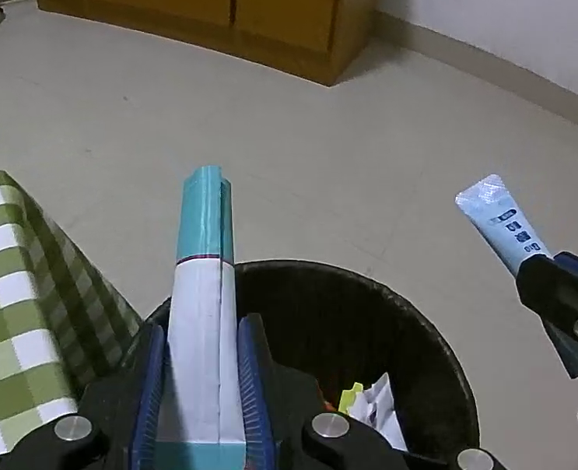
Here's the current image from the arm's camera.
Checking the white-and-teal box at (202, 317) against the dark bin at (442, 365), the farther from the camera turns out to be the dark bin.
The estimated depth of the point at (532, 188) from the camera is 122cm.
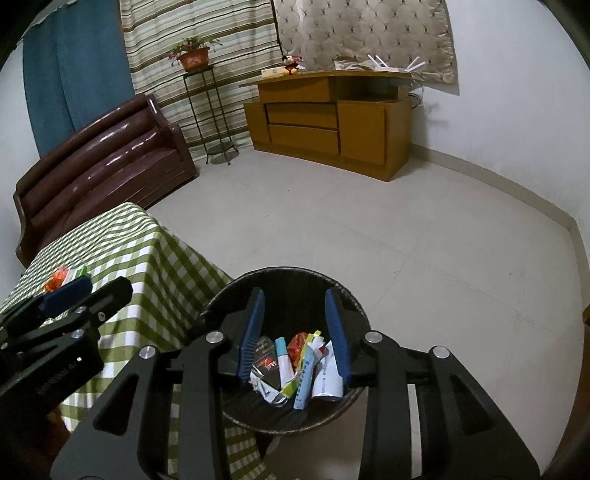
Checking the point at (230, 188) against the point at (462, 244), the farther from the camera turns out to be the point at (230, 188).
The estimated depth of the point at (240, 223) from the camera is 121cm.
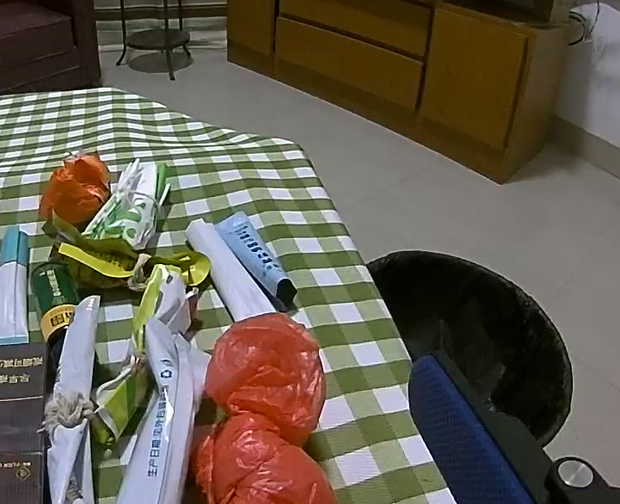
Checking the green tube at (53, 300) against the small orange bag at (76, 189), the farther from the camera turns out to be the small orange bag.
The estimated depth of the plant stand at (160, 39) from the camera is 207cm.
